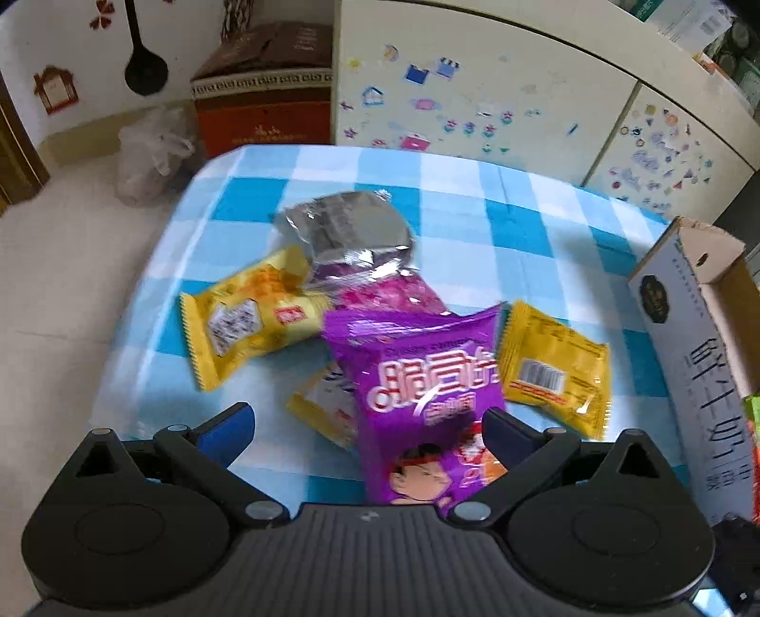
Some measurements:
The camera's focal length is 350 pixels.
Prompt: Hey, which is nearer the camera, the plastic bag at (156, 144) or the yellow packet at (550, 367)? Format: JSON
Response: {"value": "yellow packet"}

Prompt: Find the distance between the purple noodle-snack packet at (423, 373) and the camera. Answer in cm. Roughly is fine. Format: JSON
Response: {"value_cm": 13}

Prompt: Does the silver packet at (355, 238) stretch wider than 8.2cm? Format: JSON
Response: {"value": false}

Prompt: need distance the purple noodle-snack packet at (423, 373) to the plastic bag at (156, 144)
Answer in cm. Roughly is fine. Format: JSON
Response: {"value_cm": 65}

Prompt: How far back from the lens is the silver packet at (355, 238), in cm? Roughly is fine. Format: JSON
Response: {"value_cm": 20}

